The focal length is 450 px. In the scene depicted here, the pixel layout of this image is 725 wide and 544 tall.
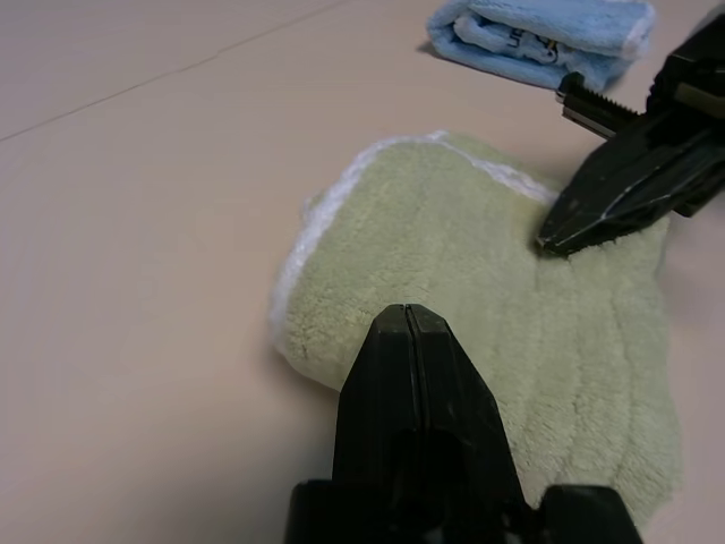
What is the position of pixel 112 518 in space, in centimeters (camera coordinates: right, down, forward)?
(-7.7, 7.5, 13.8)

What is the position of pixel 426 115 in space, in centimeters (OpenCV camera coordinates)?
(4.5, -11.4, 31.5)

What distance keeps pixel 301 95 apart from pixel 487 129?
136 mm

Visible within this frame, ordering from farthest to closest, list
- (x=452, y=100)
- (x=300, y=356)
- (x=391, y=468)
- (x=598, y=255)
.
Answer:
(x=452, y=100), (x=598, y=255), (x=300, y=356), (x=391, y=468)

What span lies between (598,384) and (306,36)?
0.38 metres

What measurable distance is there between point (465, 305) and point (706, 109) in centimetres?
14.1

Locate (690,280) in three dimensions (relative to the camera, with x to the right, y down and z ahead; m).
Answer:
(0.154, 0.002, 0.209)

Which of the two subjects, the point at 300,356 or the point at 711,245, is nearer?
the point at 300,356

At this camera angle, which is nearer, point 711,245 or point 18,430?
point 18,430

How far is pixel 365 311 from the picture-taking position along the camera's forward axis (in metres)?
0.12

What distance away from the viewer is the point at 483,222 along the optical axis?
0.549 feet

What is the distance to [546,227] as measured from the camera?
7.44 inches

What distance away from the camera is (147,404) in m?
0.16

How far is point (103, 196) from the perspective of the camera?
0.789ft

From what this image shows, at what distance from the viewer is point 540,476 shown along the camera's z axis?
0.12m

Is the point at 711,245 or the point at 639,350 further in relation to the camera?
the point at 711,245

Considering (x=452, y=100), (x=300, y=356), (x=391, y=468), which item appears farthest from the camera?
(x=452, y=100)

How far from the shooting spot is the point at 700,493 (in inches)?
5.79

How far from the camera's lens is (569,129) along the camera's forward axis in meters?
0.31

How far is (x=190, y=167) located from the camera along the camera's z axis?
10.28 inches

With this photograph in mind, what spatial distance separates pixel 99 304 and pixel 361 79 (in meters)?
0.26

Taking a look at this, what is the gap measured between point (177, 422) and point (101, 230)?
0.389 feet

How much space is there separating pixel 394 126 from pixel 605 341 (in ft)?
0.69
